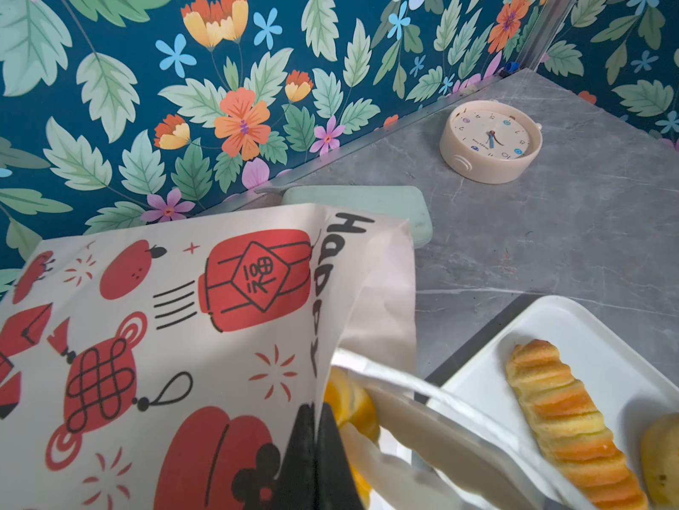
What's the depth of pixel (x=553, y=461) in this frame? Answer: The depth is 239 mm.
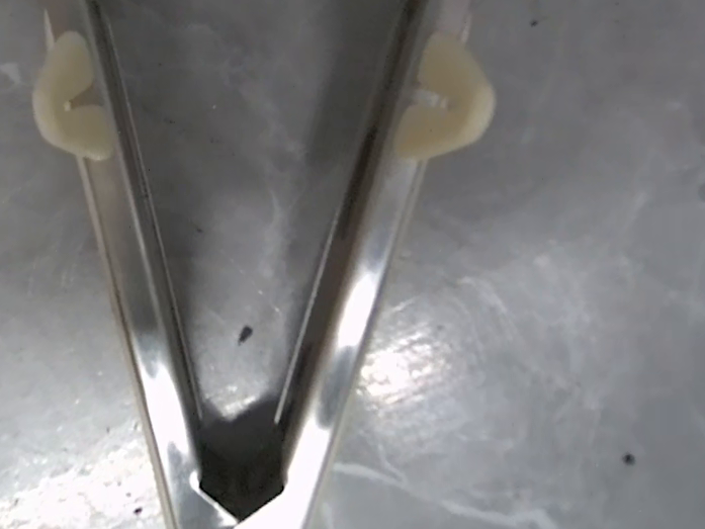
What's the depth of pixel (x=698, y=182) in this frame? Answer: The depth is 158 mm.
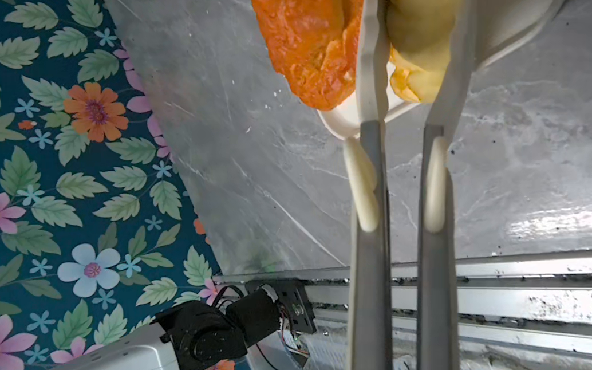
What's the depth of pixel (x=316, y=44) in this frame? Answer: The depth is 237 mm.
